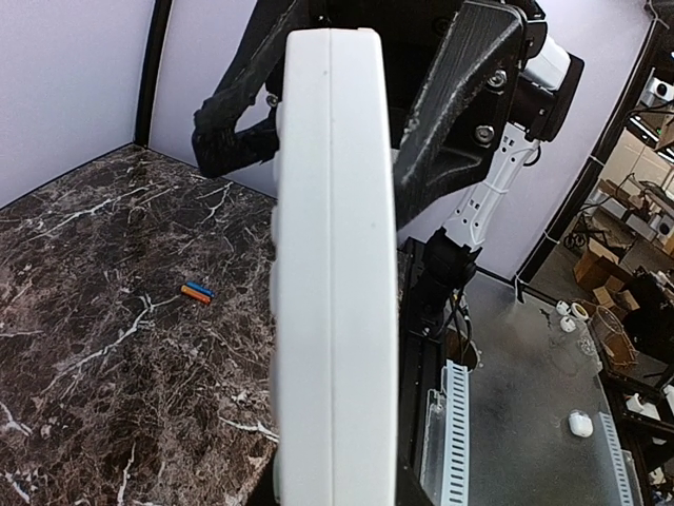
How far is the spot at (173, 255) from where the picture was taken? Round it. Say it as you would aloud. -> fifty-two centimetres
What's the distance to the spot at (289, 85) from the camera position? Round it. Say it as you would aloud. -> six centimetres
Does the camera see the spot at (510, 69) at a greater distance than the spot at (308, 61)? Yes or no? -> yes
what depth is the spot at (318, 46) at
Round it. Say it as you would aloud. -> six centimetres
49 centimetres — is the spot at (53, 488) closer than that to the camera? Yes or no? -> yes
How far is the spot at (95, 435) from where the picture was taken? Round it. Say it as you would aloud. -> twenty-eight centimetres
